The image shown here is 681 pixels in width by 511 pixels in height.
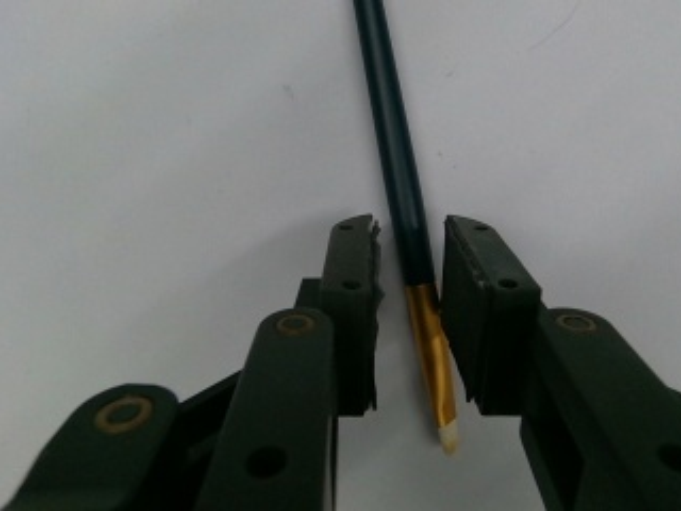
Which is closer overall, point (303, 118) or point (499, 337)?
point (499, 337)

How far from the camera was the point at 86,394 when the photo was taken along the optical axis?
0.125 metres

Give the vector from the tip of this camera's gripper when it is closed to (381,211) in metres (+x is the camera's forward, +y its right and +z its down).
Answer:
(0.003, -0.009, -0.013)

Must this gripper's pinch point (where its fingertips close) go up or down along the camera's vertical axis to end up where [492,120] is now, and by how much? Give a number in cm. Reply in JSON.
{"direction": "up", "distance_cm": 3.5}

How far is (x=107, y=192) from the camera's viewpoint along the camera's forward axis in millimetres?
120

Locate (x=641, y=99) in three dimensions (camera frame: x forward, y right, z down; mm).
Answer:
(104, 72, -38)

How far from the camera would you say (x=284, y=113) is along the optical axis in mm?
113

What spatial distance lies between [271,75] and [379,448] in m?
0.097

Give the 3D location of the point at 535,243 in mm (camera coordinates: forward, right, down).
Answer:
(110, 48, -3)

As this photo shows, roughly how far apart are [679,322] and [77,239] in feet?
0.501

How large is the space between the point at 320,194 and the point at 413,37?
44mm

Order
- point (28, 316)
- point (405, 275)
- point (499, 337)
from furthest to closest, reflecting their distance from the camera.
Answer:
point (28, 316) > point (405, 275) > point (499, 337)

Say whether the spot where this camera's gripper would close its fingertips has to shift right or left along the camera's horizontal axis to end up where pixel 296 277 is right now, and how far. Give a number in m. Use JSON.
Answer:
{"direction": "left", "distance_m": 0.030}

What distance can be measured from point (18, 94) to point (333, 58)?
78 mm

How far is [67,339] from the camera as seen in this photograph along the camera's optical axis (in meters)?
0.124

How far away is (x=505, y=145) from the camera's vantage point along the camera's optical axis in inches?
4.27

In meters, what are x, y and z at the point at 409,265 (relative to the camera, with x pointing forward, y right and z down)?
(0.102, 0.016, 0.002)

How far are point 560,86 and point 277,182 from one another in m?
0.072

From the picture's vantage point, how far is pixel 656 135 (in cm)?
10.5

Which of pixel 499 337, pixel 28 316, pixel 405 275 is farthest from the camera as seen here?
pixel 28 316

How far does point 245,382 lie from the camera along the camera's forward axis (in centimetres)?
6.1

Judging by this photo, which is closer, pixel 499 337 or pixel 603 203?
pixel 499 337

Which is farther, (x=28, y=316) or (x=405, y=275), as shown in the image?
(x=28, y=316)

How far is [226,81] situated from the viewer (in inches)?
4.49

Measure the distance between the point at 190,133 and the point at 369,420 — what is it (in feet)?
0.278

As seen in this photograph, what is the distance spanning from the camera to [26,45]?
11.8 cm

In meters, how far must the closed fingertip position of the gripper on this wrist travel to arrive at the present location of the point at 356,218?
0.019
